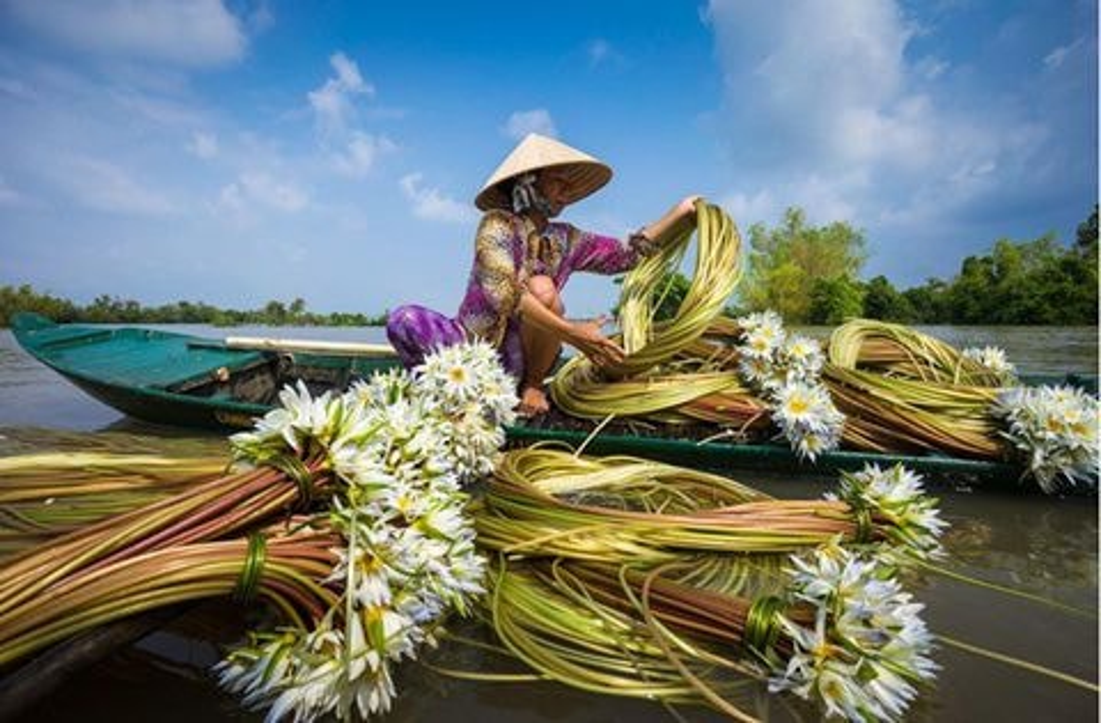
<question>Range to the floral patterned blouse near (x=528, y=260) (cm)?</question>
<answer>~202.9 centimeters</answer>
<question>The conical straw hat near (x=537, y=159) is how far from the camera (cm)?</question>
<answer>~195.9 centimeters</answer>
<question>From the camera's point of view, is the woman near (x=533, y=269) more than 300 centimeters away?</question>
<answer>No</answer>
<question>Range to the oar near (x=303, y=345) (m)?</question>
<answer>~3.061 meters</answer>
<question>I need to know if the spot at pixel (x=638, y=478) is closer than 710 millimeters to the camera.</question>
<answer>No</answer>
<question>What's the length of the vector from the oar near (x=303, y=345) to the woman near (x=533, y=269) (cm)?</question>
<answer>~145.5 centimeters</answer>
